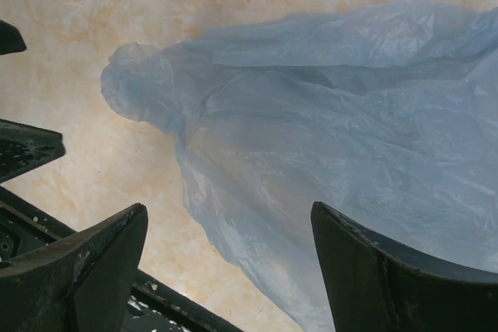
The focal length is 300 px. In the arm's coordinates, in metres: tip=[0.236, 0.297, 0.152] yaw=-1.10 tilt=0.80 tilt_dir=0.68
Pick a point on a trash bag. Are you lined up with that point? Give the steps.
Trash bag: pixel (355, 110)
Going straight down, the gripper lands at: (251, 187)
Offset right in the picture ≈ 0.071 m
Offset up in the picture ≈ 0.055 m
Picture right, in the arm's axes = (cos(yaw), sin(yaw)) = (cos(-1.10), sin(-1.10)) = (0.454, -0.891)
Picture up, in the arm's axes = (-sin(yaw), cos(yaw)) = (0.891, 0.454)
Move = offset right × picture right + offset up × picture up = 0.071 × (0.454, -0.891) + 0.055 × (0.891, 0.454) = (0.081, -0.038) m
Goal = tip + move = (0.236, 0.297) + (0.081, -0.038) = (0.317, 0.259) m
Length of the move = √(0.081² + (-0.038)²) = 0.089 m
Lined up (within 0.02 m)? 0.089 ≥ 0.02, so no
